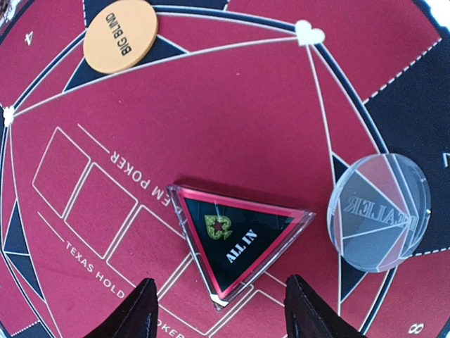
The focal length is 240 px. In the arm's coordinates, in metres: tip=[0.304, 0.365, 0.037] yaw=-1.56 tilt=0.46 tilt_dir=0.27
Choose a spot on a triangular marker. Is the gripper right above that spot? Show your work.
Triangular marker: pixel (236, 236)
Spot straight below the gripper: (225, 273)
Error right in the image ≈ 0.005 m
Error up in the image ≈ 0.020 m
Image right, in the arm's axes = (cos(yaw), sin(yaw)) = (cos(-1.56), sin(-1.56)) = (0.011, -1.000)
Image up, in the arm's axes = (-sin(yaw), cos(yaw)) = (1.000, 0.011)
Move = error right × image right + error up × image up = 0.005 × (0.011, -1.000) + 0.020 × (1.000, 0.011) = (0.020, -0.005) m
Target = tip + move = (0.304, 0.365) + (0.020, -0.005) = (0.324, 0.360) m
Length of the move = √(0.020² + (-0.005)²) = 0.021 m
Lined up (within 0.02 m)? 0.021 ≥ 0.02, so no
